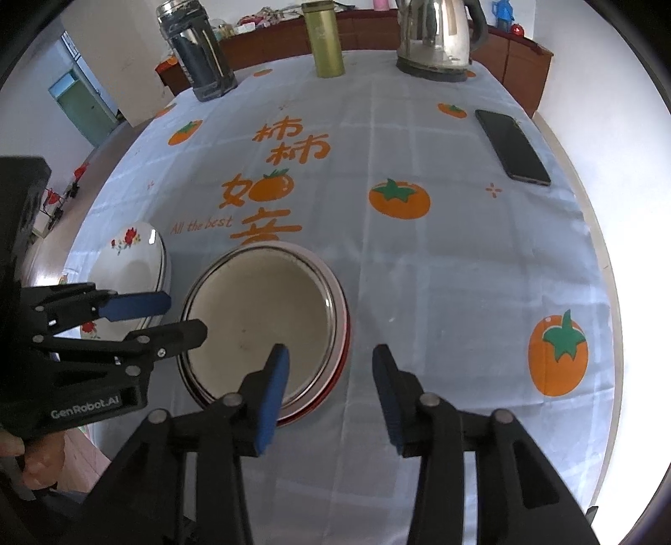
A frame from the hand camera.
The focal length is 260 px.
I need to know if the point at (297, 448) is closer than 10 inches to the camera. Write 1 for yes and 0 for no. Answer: 1
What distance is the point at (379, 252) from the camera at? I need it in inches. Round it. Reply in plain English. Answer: Somewhere near 9 inches.
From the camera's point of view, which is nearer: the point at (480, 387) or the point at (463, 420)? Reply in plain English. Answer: It's the point at (463, 420).
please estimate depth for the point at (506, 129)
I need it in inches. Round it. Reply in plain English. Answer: The depth is 11 inches.
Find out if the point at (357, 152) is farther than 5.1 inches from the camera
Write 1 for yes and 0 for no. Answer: 1
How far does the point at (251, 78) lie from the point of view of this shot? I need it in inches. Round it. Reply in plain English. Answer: The point at (251, 78) sits about 19 inches away.
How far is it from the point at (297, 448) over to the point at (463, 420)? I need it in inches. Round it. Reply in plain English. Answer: I get 6 inches.
